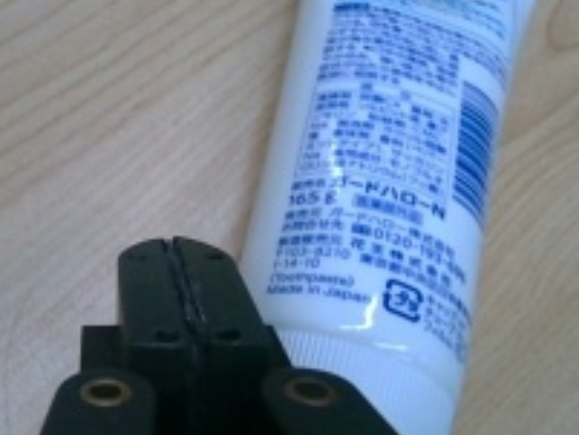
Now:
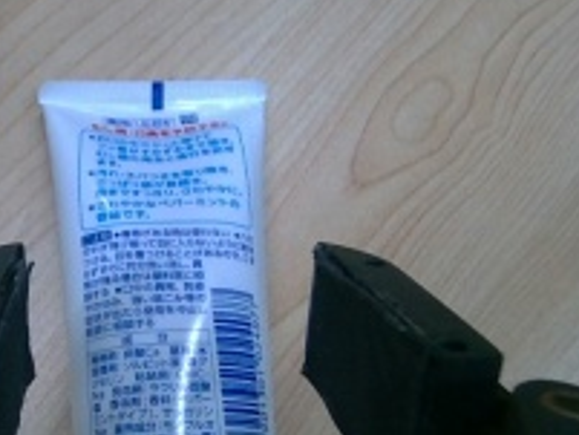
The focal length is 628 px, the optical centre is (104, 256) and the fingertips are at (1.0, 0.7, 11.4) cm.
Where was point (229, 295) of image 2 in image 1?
[478, 94]
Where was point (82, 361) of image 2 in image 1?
[305, 97]
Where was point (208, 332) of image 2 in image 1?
[453, 111]
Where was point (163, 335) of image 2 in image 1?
[407, 94]
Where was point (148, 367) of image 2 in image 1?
[384, 112]
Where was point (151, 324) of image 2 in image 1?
[396, 82]
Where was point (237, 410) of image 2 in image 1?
[466, 185]
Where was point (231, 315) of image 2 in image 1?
[476, 109]
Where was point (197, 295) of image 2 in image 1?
[448, 80]
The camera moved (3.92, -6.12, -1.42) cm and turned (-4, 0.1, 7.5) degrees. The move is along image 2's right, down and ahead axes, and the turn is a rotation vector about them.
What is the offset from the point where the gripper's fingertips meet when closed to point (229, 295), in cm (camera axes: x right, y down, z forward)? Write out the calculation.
In image 1: (478, 94)
Lens distortion: small
Corrected for the turn = (478, 94) rotated by (4, -0.1, -7.5) degrees = (458, -2)
Shift in y = -2 − 295 = -297 px
Pixels from centre = -2 − 256 = -258 px
Depth = (focal length × move down − pixels from centre × move ahead) / shift = (628 × (-6.12) − (-258) × (-1.42)) / (-297) = (-3843.36 − 366.36) / (-297) = -4209.72 / (-297) = 14.2 cm
Right of the camera = (x − centre x) × depth / focal length = (229 − 104) × 14.2 / 628 = 2.8 cm
Down from the camera = (y − centre y) × depth / focal length = (295 − 256) × 14.2 / 628 = 0.9 cm
Offset = (right, down, depth) − fingertips = (2.8, 0.9, 14.2) − (1.0, 0.7, 11.4) = (1.8, 0.2, 2.8) cm
Between the fingers? no
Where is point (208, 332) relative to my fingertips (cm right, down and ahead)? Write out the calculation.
In image 1: (453, 111)
Lens distortion: small
Corrected for the turn = (453, 111) rotated by (4, -0.1, -7.5) degrees = (434, 19)
Shift in y = 19 − 332 = -313 px
Pixels from centre = 19 − 256 = -237 px
Depth = (focal length × move down − pixels from centre × move ahead) / shift = (628 × (-6.12) − (-237) × (-1.42)) / (-313) = (-3843.36 − 336.54) / (-313) = -4179.9 / (-313) = 13.4 cm
Right of the camera = (x − centre x) × depth / focal length = (208 − 104) × 13.4 / 628 = 2.2 cm
Down from the camera = (y − centre y) × depth / focal length = (332 − 256) × 13.4 / 628 = 1.6 cm
Offset = (right, down, depth) − fingertips = (2.2, 1.6, 13.4) − (1.0, 0.7, 11.4) = (1.2, 0.9, 2.0) cm
Between the fingers? no
